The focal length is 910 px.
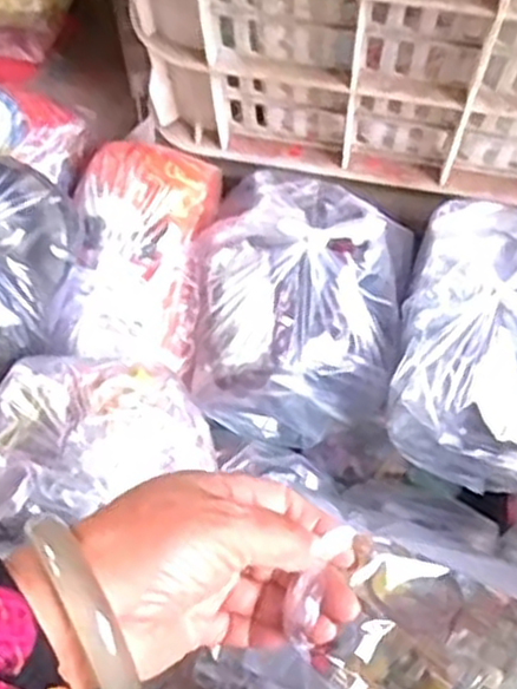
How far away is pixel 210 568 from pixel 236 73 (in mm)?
342

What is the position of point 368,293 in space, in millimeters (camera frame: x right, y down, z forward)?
(68, -30, 570)

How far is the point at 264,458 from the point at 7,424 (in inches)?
6.68

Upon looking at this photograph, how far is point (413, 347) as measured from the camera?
55.1 cm

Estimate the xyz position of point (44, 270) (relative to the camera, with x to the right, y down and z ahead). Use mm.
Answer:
(-130, -43, 562)

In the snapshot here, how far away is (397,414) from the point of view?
1.817ft

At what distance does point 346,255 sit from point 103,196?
160 millimetres

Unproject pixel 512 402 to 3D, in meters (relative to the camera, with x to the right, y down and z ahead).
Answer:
(0.151, 0.036, 0.540)

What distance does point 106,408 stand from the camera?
511 millimetres

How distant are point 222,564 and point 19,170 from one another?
13.42 inches

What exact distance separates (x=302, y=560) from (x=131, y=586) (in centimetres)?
7.7

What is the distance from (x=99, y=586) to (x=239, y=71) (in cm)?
35.6

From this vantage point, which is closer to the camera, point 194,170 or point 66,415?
point 66,415

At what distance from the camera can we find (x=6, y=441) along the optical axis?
503 millimetres

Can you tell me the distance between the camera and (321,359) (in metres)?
0.553

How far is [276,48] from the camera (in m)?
0.536

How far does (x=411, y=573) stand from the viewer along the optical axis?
1.626ft

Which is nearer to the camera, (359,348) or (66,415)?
(66,415)

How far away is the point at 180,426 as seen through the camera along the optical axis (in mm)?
521

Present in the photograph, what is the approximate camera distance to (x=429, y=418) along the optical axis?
1.789 ft
